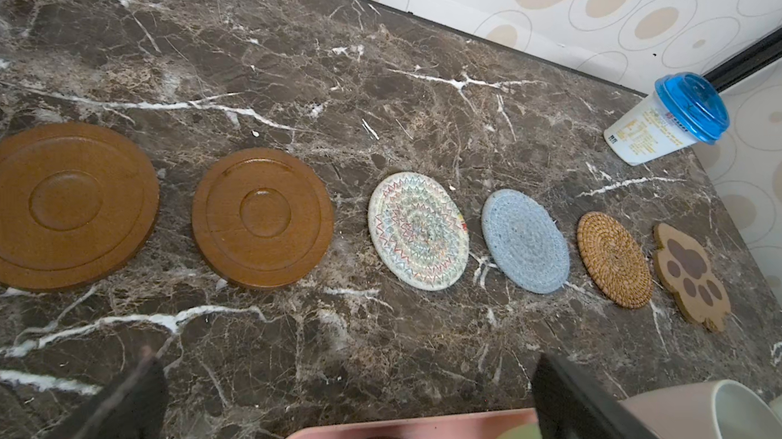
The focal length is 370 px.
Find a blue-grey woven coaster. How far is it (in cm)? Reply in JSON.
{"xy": [523, 237], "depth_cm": 39.1}
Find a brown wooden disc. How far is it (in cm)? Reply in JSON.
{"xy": [57, 198], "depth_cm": 24.4}
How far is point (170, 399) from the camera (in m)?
0.225
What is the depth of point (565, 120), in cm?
53.7
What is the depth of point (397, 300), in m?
0.311
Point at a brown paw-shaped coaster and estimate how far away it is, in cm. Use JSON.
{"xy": [682, 262], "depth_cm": 47.6}
